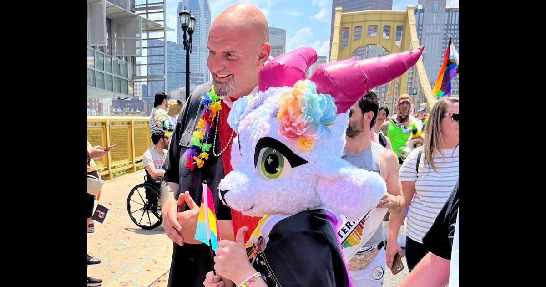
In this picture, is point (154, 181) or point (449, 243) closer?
point (449, 243)

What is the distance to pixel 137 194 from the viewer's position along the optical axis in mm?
6980

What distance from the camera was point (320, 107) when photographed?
1040 millimetres

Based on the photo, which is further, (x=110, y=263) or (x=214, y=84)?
(x=110, y=263)

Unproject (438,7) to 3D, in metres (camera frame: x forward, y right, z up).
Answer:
(76.19, 36.36, 29.75)

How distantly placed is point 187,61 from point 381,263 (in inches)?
318

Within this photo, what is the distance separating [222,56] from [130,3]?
70.0 ft

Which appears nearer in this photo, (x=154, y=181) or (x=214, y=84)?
(x=214, y=84)

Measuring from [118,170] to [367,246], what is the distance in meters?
7.64

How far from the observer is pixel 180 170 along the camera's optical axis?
68.4 inches

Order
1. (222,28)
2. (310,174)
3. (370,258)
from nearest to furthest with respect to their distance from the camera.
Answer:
(310,174) → (222,28) → (370,258)

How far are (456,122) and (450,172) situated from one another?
342 millimetres

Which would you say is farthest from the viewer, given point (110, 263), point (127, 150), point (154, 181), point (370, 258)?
point (127, 150)

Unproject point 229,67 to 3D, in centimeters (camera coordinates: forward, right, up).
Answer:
(159, -20, 35)

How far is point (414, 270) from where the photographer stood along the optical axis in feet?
4.00

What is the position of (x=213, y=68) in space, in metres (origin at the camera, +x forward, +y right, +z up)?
(1.60, -0.28, 0.35)

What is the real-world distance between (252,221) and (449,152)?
162cm

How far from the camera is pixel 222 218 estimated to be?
1.61 meters

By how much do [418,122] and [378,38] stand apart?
23.2 meters

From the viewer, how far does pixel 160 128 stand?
5.89 meters

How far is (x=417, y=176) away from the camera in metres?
2.53

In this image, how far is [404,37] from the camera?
30.5 meters

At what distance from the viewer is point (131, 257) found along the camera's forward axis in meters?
4.00
